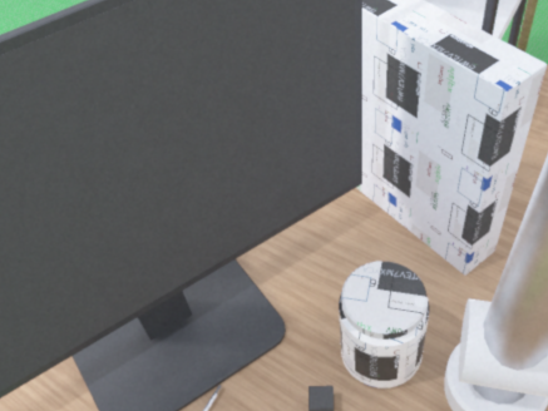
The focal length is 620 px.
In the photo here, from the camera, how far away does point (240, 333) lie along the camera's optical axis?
2.305ft

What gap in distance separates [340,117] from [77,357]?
400 millimetres

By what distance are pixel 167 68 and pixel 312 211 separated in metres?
0.289

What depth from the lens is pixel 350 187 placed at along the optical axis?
0.731 meters

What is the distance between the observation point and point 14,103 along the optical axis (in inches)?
17.02

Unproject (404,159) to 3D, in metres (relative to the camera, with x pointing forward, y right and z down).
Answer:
(0.704, 0.151, -0.052)

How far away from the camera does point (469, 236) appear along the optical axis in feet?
2.222

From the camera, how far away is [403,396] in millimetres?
643

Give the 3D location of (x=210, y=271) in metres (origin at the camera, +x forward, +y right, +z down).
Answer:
(0.677, -0.069, 0.072)

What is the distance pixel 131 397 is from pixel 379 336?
0.930ft

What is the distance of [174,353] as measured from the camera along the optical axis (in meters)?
0.696

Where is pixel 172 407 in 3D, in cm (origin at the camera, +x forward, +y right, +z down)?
(65.5, -10.7, 21.5)

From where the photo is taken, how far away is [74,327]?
0.608 m

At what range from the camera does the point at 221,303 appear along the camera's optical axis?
2.401ft

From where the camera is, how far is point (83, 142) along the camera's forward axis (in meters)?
0.483
